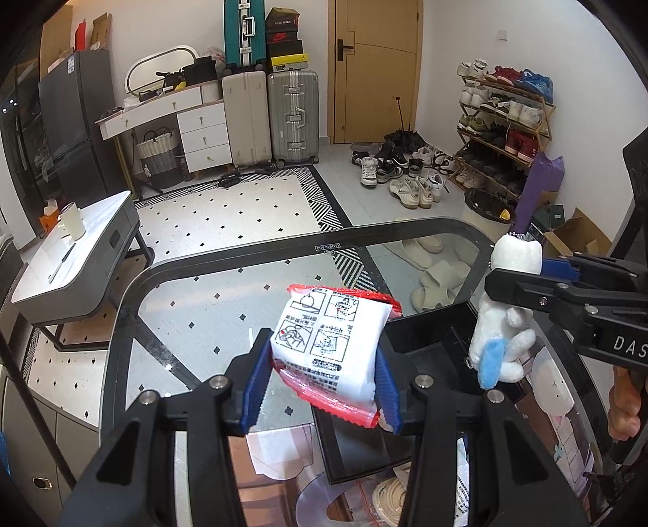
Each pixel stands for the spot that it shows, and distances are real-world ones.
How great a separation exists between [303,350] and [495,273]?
110 mm

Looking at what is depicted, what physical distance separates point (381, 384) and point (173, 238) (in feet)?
4.38

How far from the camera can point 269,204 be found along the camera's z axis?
1.34 m

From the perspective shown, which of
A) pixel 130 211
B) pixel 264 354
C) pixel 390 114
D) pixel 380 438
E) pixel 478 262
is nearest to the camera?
pixel 264 354

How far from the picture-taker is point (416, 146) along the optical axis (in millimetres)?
1928

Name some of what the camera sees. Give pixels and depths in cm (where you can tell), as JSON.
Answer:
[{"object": "glass table", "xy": [211, 308]}, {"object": "plush", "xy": [502, 333], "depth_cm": 11.1}, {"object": "shoe rack", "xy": [502, 122]}, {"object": "tray", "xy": [429, 337], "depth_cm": 23.2}]

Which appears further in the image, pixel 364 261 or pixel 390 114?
pixel 390 114

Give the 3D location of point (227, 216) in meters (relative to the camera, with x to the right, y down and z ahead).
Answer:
(-0.514, -0.288, 1.260)

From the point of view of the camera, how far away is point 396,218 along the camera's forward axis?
124.5cm

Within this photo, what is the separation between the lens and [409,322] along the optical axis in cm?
19.8

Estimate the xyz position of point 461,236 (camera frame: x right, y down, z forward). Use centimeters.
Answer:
(29.6, -7.1, 47.1)

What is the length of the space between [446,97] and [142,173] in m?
2.76

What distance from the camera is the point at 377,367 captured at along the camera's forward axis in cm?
9.3

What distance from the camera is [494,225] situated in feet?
2.57

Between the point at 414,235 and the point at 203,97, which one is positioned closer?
the point at 414,235

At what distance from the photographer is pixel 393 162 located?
1.64m

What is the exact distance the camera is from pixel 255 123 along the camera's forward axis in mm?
1454

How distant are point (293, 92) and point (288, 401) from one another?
1.73 meters
